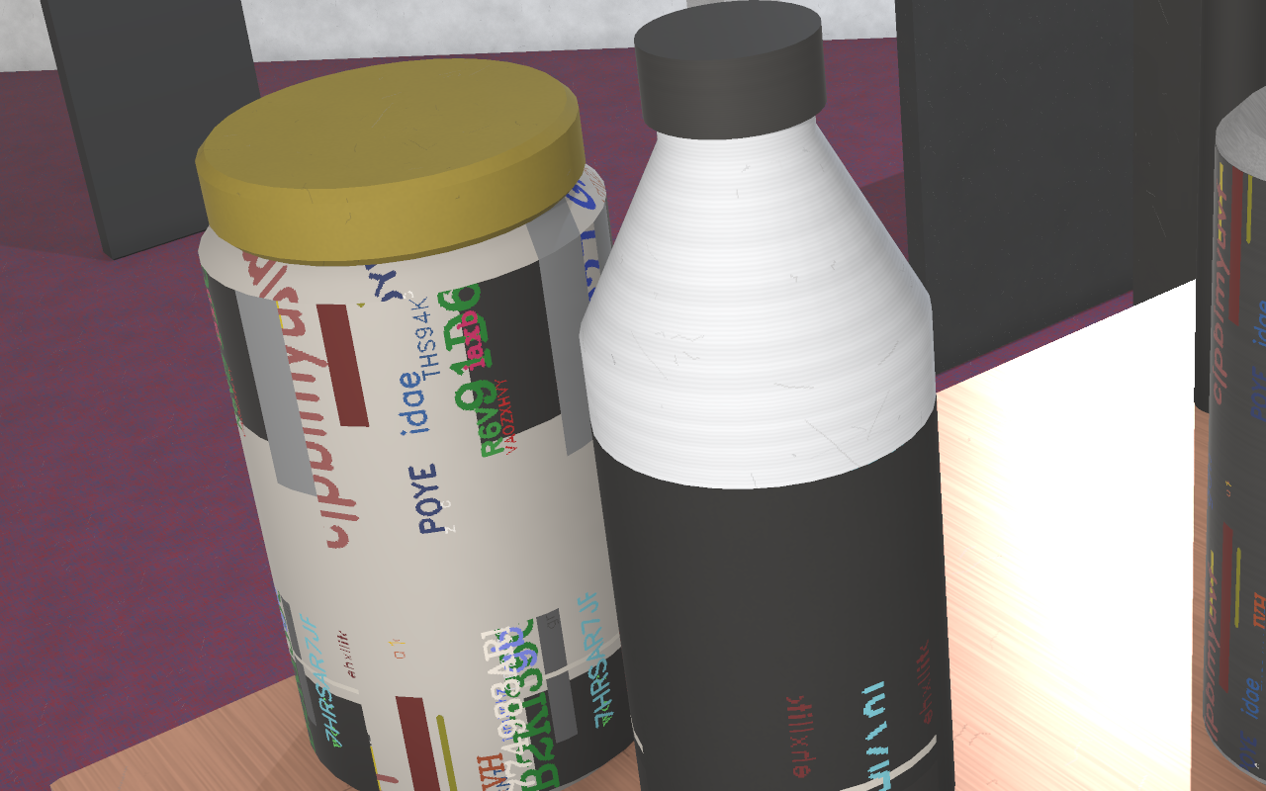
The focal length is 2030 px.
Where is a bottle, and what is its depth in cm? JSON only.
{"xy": [767, 435], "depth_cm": 32.4}
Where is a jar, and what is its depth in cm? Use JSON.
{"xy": [423, 416], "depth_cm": 37.2}
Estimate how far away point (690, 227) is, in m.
0.323
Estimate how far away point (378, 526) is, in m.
0.384
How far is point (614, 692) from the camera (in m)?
0.417
